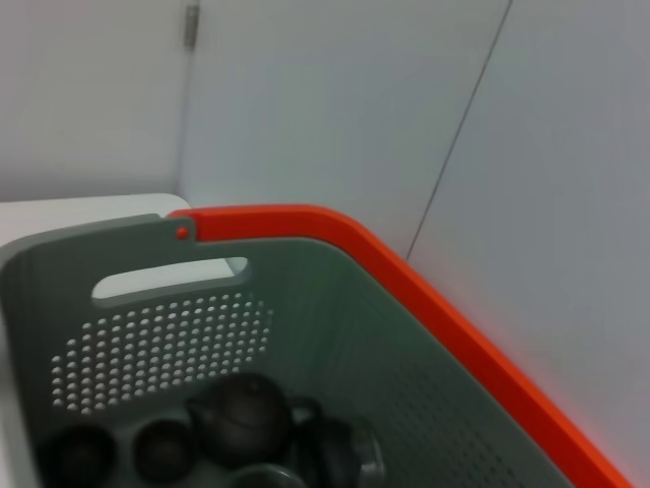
If you measured from the camera, how much farther would the spot at pixel x=15, y=100 be than the spot at pixel x=206, y=470 in inches?
Approximately 6.7 inches.
Depth reading at the spot at pixel x=408, y=242 in inches?
Approximately 18.2 inches.
Checking: how far is the spot at pixel x=146, y=247 from my camera right now in inches?
Approximately 15.7 inches.
dist the spot at pixel x=408, y=242 to the spot at pixel x=514, y=34 in inches?
Approximately 6.4 inches.
Please report the distance between the lens and the spot at pixel x=313, y=235. (in inches)
Approximately 18.5 inches.
